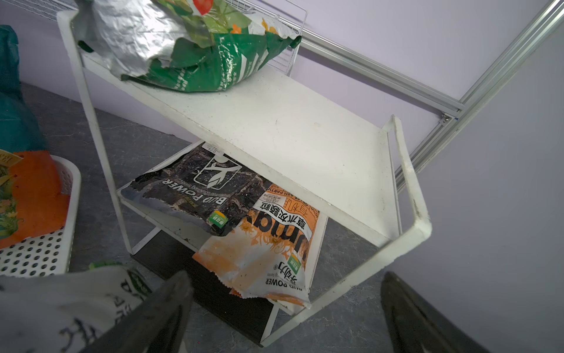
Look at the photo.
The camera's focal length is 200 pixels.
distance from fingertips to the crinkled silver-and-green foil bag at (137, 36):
17 cm
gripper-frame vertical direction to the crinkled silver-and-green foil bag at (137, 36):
up
